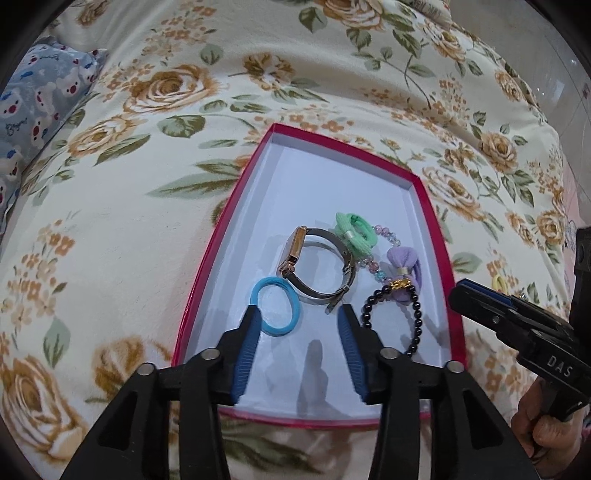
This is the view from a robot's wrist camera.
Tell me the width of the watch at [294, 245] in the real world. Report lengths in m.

0.059 meters

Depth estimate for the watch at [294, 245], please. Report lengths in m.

0.159 meters

